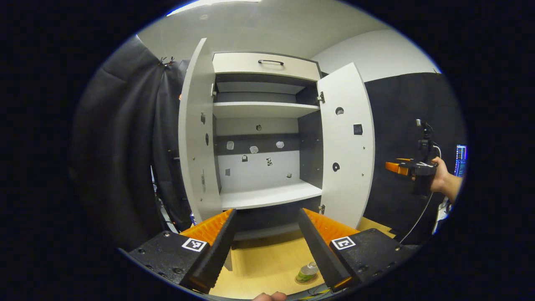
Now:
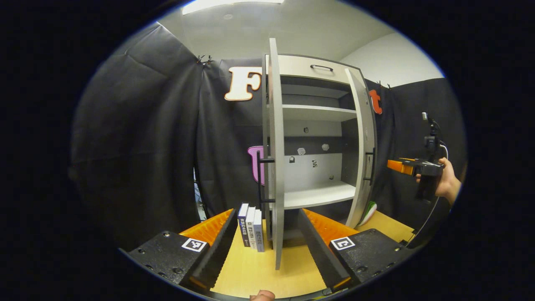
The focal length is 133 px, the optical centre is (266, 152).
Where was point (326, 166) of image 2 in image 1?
[282, 164]
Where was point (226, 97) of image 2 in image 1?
[180, 97]
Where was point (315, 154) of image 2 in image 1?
[269, 152]
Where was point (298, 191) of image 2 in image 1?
[253, 190]
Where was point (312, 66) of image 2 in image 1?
[259, 61]
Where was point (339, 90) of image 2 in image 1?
[294, 85]
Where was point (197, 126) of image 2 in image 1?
[154, 127]
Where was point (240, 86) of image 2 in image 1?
hidden
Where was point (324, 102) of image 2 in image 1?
[279, 98]
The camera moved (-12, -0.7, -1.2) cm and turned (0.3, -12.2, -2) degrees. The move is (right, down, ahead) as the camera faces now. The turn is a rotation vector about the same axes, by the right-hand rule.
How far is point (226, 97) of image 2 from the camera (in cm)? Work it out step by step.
In image 1: (180, 97)
Lens distortion: too large to triangulate
Estimated depth ≈ 77.2 cm
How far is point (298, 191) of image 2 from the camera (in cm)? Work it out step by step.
In image 1: (253, 190)
Lens distortion: too large to triangulate
Estimated depth ≈ 69.8 cm
